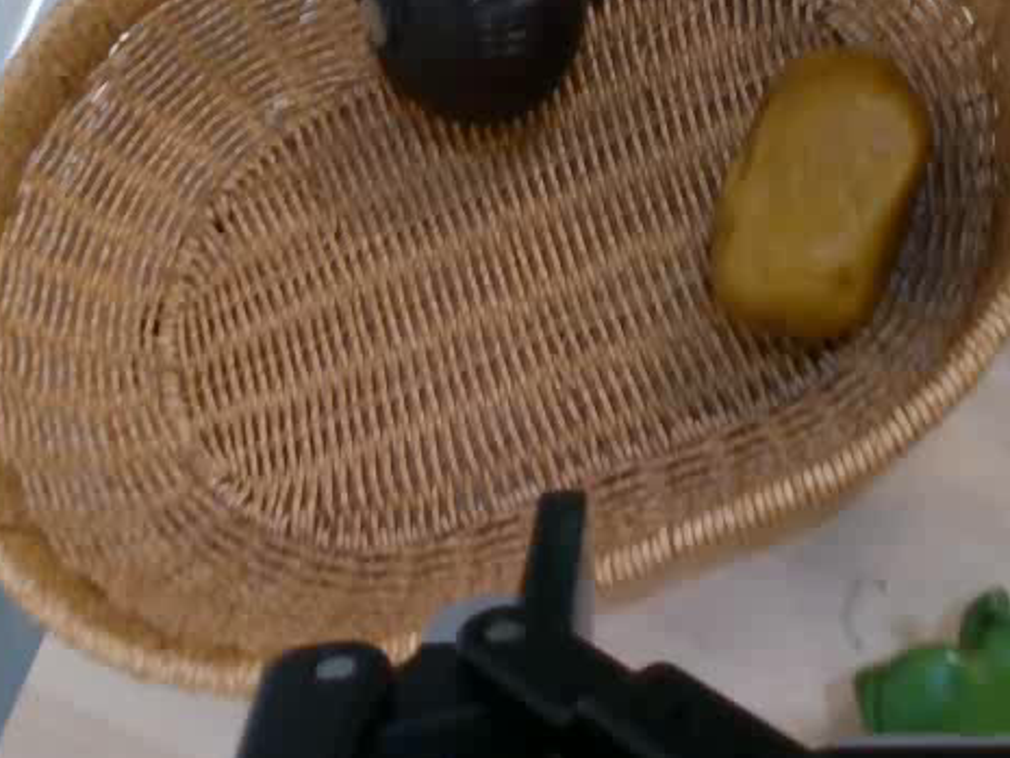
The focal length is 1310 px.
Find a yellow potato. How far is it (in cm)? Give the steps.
Position in the image: (826, 172)
Edge pixels: (774, 331), (866, 54)
Apparent size = sqrt((866 - 774)^2 + (331 - 54)^2) = 292 px
Actual size: about 8.7 cm
Depth = focal length * actual size / apparent size = 1310 * 8.7 / 292 = 39.0 cm
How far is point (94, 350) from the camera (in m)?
0.443
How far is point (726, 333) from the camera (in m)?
0.425
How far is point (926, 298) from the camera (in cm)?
40.2
